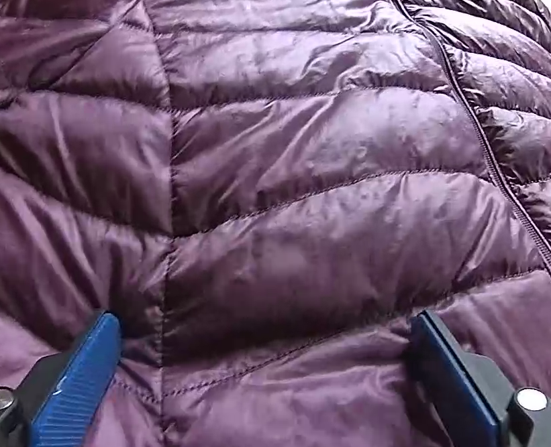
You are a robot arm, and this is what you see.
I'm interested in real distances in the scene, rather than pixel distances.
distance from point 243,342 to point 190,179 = 5 cm
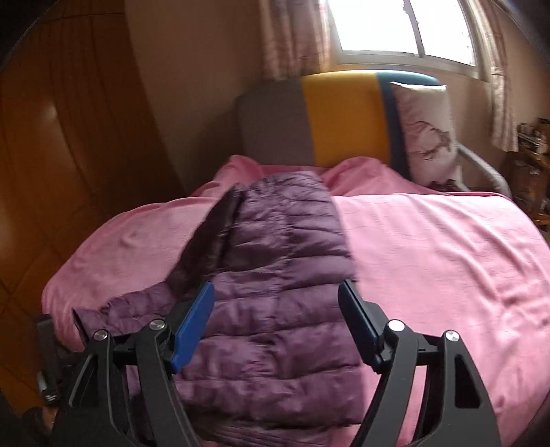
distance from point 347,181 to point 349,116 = 35 cm
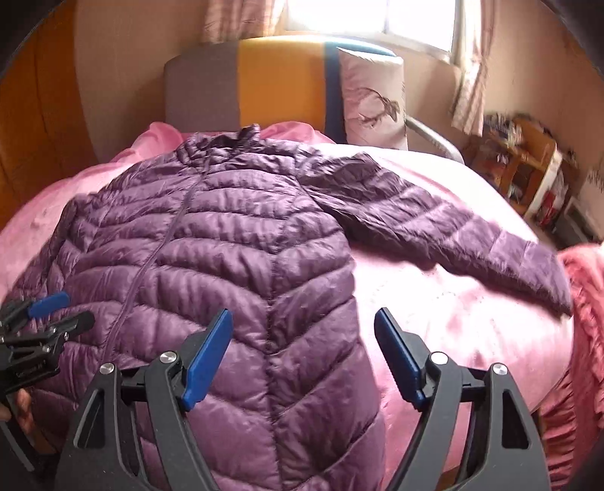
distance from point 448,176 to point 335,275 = 39 cm
